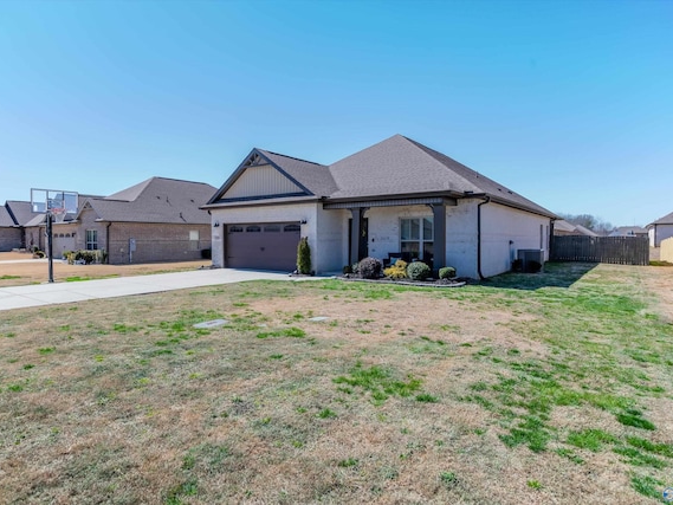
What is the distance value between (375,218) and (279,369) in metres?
12.4

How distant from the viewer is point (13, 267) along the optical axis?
22151 mm

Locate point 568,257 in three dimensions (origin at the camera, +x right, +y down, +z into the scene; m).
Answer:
(15.97, 0.33, 26.68)

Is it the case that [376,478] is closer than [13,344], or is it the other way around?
[376,478]

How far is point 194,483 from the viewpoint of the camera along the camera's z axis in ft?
8.69

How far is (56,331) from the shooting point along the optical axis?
6862 millimetres

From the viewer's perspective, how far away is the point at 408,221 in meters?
16.1

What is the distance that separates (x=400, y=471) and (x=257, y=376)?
7.81ft

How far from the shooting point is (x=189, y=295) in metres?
11.4

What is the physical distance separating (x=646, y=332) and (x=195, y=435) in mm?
7750

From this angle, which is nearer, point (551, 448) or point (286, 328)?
point (551, 448)

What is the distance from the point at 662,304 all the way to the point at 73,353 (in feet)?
42.8

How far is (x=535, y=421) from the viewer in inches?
142

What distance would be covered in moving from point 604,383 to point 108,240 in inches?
1106

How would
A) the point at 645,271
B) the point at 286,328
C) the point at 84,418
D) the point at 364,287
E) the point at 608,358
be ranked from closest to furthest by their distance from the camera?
the point at 84,418 → the point at 608,358 → the point at 286,328 → the point at 364,287 → the point at 645,271

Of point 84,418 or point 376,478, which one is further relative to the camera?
point 84,418

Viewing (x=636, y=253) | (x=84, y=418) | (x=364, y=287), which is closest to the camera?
(x=84, y=418)

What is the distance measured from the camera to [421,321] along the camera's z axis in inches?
311

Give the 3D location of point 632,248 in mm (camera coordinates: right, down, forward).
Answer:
(18244, -217, 23940)

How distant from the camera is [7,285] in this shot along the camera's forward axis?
1374 cm

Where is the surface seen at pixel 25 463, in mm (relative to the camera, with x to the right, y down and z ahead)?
(-2345, 1586, 2870)

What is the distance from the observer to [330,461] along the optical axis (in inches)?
115

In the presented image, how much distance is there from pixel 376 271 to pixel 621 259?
61.8 feet
